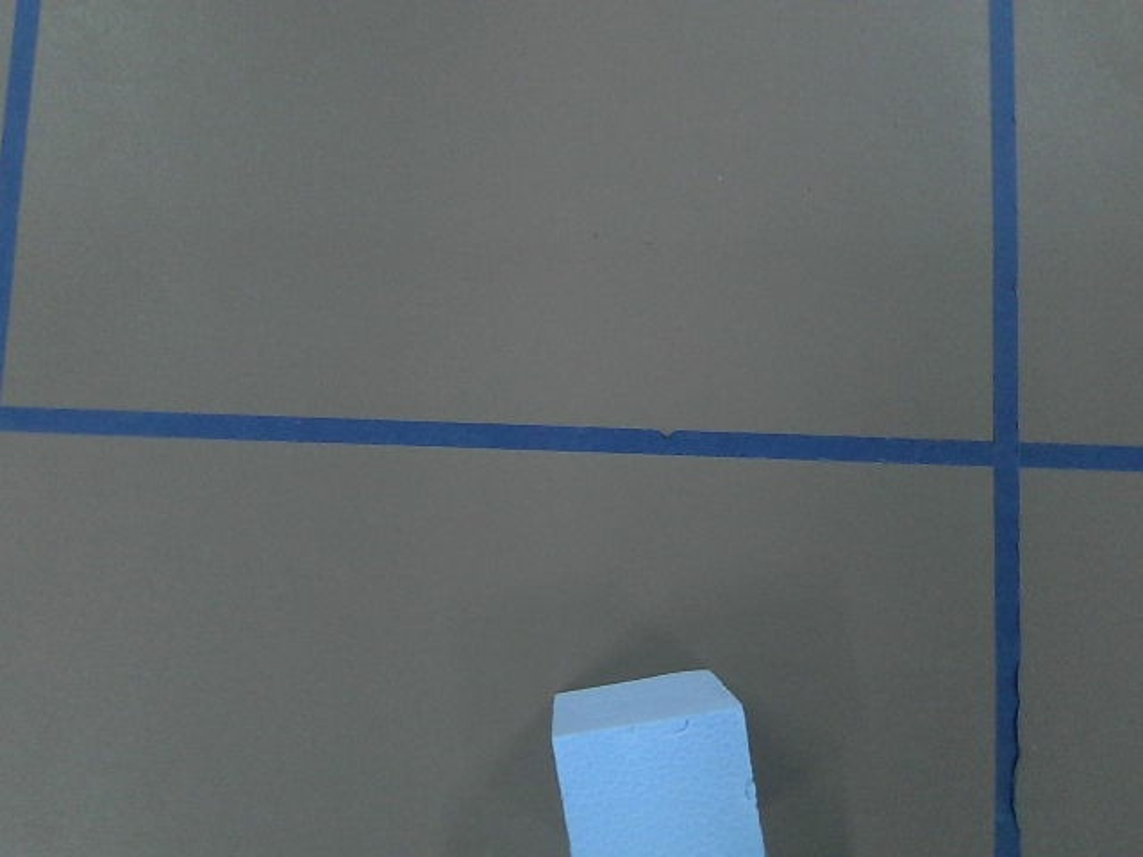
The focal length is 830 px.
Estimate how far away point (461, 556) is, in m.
0.326
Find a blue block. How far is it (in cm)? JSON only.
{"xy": [652, 754], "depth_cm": 25.4}
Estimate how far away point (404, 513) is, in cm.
32.7
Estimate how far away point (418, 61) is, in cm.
34.1
